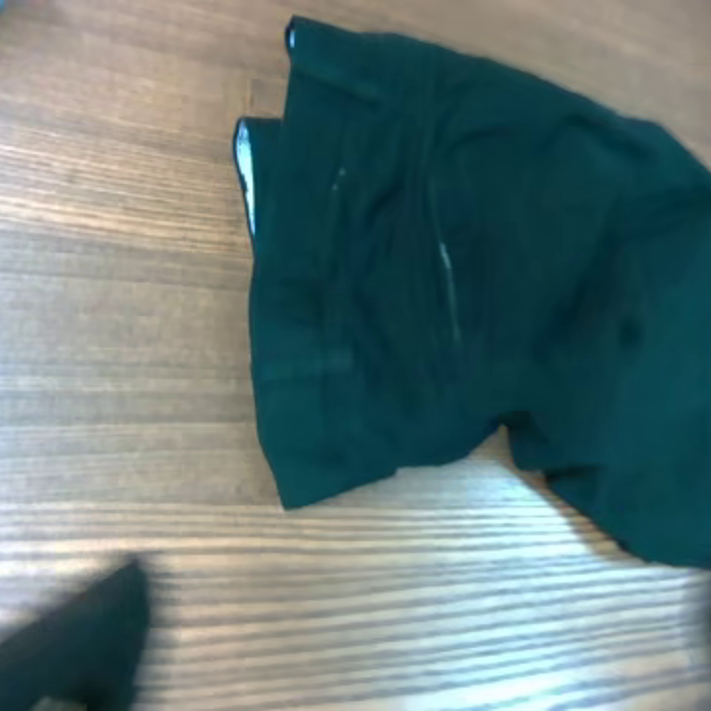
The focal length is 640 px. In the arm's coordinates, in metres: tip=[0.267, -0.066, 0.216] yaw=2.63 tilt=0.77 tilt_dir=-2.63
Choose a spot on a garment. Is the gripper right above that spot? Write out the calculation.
Garment: at (524, 277)
Spot straight below the gripper: (208, 508)
Gap right in the picture ≈ 0.174 m
Gap up in the picture ≈ 0.136 m
Picture right, in the arm's axes = (cos(yaw), sin(yaw)) = (cos(2.63), sin(2.63)) = (-0.872, 0.490)
Picture up, in the arm's axes = (-sin(yaw), cos(yaw)) = (-0.490, -0.872)
Move = gap right × picture right + gap up × picture up = 0.174 × (-0.872, 0.490) + 0.136 × (-0.490, -0.872) = (-0.218, -0.033) m
Target = tip + move = (0.267, -0.066) + (-0.218, -0.033) = (0.049, -0.099) m
Length of the move = √((-0.218)² + (-0.033)²) = 0.220 m
Lined up (within 0.02 m)? 0.220 ≥ 0.02, so no
